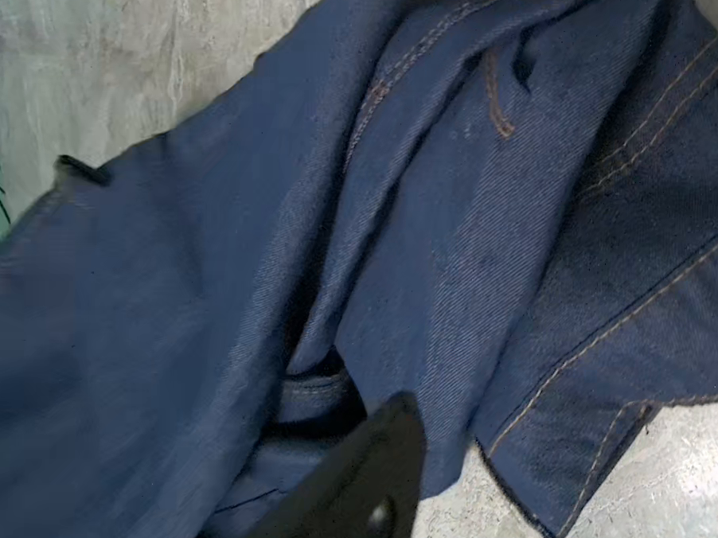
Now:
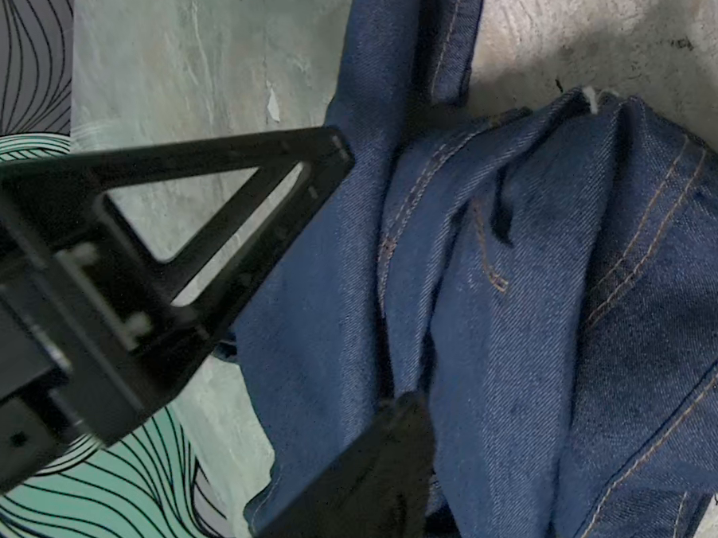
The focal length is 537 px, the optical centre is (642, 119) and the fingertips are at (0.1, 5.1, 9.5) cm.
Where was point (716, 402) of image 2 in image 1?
[693, 285]
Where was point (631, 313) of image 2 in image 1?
[621, 198]
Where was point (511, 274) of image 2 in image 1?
[520, 118]
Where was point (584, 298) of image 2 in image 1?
[588, 156]
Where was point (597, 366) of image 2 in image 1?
[577, 240]
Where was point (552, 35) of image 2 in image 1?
out of view
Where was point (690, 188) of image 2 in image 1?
[714, 76]
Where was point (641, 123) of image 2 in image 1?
[683, 3]
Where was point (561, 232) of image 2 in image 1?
[585, 82]
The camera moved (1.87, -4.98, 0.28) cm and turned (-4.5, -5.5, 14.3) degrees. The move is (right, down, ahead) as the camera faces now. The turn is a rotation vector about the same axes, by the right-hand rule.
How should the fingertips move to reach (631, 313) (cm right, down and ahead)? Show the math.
Same point in image 1: (621, 198)
Lens distortion: small
Without the rotation = (621, 198) rotated by (4.5, 5.5, -14.3) degrees = (687, 152)
Disparity in y = 152 − 313 = -161 px
Pixels from centre = 152 − 119 = 33 px
Depth = (focal length × move down − pixels from centre × move ahead) / disparity = (537 × (-4.98) − 33 × 0.28) / (-161) = (-2674.26 − 9.24) / (-161) = -2683.5 / (-161) = 16.7 cm
Right of the camera ≈ -0.3 cm
Down from the camera ≈ 5.6 cm
Offset = (right, down, depth) − fingertips = (-0.3, 5.6, 16.7) − (0.1, 5.1, 9.5) = (-0.4, 0.5, 7.2) cm
If I closed now, would that point be between the fingertips? no
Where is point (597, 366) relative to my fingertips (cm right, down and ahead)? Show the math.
Same point in image 1: (577, 240)
Lens distortion: small
Without the rotation = (577, 240) rotated by (4.5, 5.5, -14.3) degrees = (655, 202)
Disparity in y = 202 − 366 = -164 px
Pixels from centre = 202 − 119 = 83 px
Depth = (focal length × move down − pixels from centre × move ahead) / disparity = (537 × (-4.98) − 83 × 0.28) / (-164) = (-2674.26 − 23.24) / (-164) = -2697.5 / (-164) = 16.4 cm
Right of the camera ≈ -1.4 cm
Down from the camera ≈ 7.1 cm
Offset = (right, down, depth) − fingertips = (-1.4, 7.1, 16.4) − (0.1, 5.1, 9.5) = (-1.5, 2.0, 6.9) cm
If I closed now, would that point be between the fingertips? no
